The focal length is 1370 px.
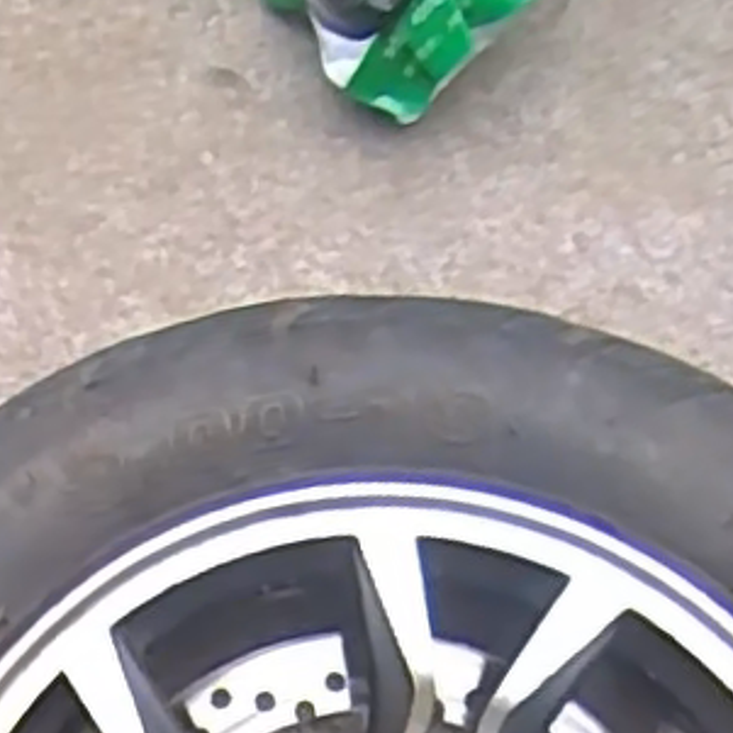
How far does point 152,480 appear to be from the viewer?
38.8 cm

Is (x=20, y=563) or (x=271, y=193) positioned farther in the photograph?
(x=271, y=193)

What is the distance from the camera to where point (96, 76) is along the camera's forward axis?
1.826 feet

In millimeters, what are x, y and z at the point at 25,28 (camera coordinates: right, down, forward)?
(-144, -143, 566)

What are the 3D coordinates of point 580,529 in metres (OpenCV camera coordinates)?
(0.059, 0.045, 0.386)

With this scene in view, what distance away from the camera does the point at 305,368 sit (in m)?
0.40

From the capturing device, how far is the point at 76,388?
0.40 meters

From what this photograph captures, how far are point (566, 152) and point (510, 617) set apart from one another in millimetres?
215

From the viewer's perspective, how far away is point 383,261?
20.65 inches

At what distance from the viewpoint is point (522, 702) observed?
38.1 cm

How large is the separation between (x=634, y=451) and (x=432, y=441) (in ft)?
0.19

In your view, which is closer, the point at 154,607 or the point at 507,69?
the point at 154,607

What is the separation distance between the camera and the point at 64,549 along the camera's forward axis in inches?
15.00

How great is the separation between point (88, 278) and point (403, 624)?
0.20m

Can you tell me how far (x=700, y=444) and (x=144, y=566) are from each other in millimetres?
161

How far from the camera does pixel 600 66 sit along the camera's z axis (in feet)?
1.84

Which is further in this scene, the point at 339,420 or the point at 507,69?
the point at 507,69

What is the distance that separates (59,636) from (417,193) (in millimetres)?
241

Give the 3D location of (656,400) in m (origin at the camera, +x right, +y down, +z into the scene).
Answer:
(0.083, 0.010, 0.403)

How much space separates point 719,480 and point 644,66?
22.9cm

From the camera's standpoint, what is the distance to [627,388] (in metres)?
0.40
